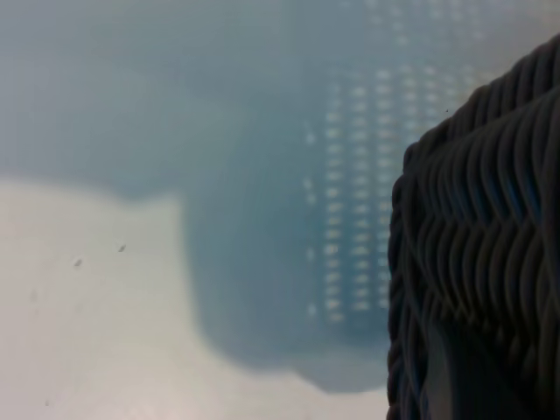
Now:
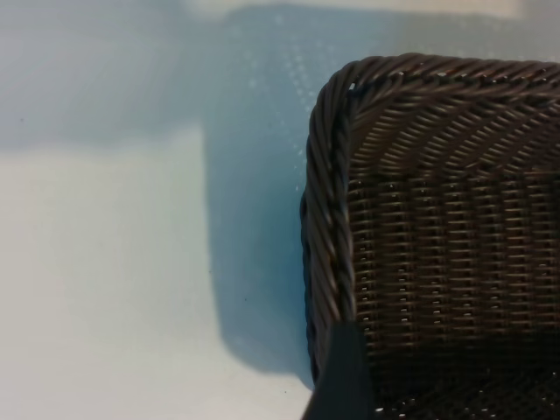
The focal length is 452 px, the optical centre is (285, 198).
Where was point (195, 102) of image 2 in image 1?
out of view
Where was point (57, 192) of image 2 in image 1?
out of view
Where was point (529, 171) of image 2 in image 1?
out of view
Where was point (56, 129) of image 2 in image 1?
out of view
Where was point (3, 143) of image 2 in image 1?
out of view
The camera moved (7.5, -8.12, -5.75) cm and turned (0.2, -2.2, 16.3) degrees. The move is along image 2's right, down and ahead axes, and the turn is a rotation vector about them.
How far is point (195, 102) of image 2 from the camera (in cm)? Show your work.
Match in image 1: out of view, so can't triangulate
Depth ≈ 21.9 cm
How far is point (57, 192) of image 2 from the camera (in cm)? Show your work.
Match in image 1: out of view, so can't triangulate
Depth ≈ 19.7 cm
